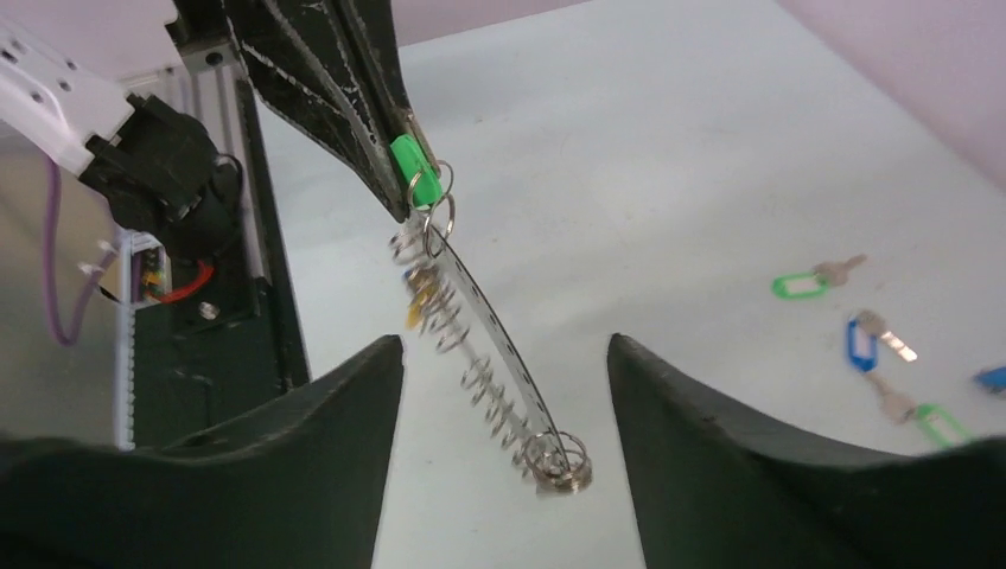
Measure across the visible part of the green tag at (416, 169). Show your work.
Real span ≈ 2.2 cm
Opposite edges: (404, 136), (430, 204)
Span in the image = √((430 − 404)² + (204 − 136)²) = 73 px
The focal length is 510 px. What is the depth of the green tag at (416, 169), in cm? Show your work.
Distance from the camera = focal length × real span ÷ span in the image = 510 × 2.2 ÷ 73 = 15.4 cm
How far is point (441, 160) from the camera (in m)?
0.558
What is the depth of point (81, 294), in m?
0.470
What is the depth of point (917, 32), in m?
0.552
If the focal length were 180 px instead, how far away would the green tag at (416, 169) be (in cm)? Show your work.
Distance from the camera = focal length × real span ÷ span in the image = 180 × 2.2 ÷ 73 = 5.4 cm
